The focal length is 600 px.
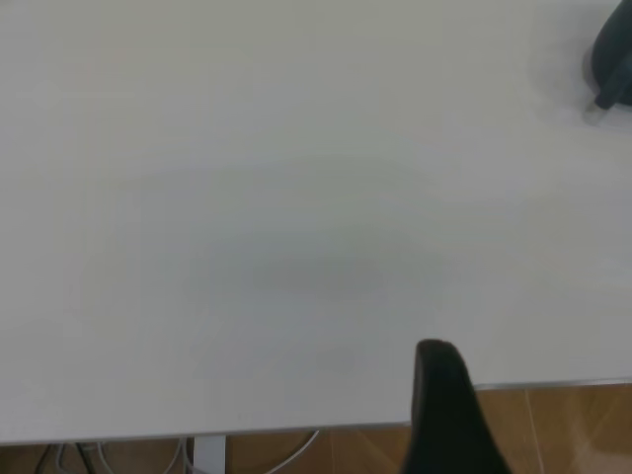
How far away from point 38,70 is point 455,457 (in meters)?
0.610

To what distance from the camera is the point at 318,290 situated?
18.98 inches

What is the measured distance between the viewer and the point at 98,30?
0.607 m

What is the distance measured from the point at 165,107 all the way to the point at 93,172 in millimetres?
91

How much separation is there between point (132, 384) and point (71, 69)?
1.046ft

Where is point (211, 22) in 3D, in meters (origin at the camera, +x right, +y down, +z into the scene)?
(-0.111, -0.224, 0.612)

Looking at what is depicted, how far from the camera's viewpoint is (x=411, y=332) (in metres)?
0.467

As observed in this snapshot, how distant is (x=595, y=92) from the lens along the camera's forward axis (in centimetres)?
57.4

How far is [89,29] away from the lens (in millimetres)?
608

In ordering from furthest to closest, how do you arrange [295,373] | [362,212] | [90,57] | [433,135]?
1. [90,57]
2. [433,135]
3. [362,212]
4. [295,373]

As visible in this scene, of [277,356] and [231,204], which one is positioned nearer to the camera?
[277,356]

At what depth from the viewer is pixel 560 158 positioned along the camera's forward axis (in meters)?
0.540

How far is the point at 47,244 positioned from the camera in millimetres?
501

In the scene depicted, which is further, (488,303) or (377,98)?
(377,98)

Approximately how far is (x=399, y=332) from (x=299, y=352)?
3.08 inches

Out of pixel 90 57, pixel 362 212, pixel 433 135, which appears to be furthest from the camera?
pixel 90 57

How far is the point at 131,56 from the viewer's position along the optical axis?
1.941 ft

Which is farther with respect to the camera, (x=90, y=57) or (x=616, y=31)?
(x=90, y=57)

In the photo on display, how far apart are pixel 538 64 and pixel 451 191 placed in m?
0.172

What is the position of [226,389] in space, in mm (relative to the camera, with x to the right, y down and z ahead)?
(-71, 107, 448)

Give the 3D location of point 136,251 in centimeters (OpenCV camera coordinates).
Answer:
(-15.2, 0.6, 49.8)

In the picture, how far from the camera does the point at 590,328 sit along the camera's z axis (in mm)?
468

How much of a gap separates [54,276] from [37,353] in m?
0.063
